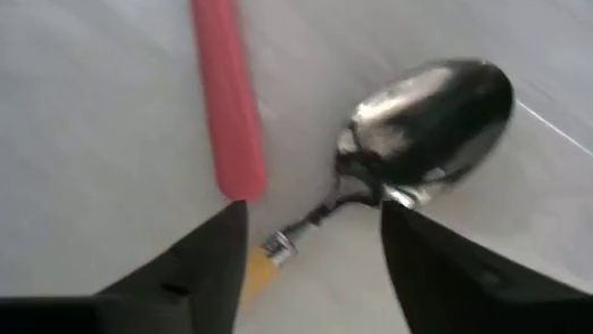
What is the two-direction offset between the gripper axis and the spot at (433, 131)? (Unit: millimetres)
=> right: 35 mm; up: 23 mm
Estimate depth: the spot at (433, 131). (Unit: millimetres)
=> 117 mm
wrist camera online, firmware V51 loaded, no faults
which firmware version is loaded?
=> V51
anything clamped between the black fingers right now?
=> Doesn't look like it, fingers are apart
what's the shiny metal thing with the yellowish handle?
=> A spoon
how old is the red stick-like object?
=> Can't tell from the photo
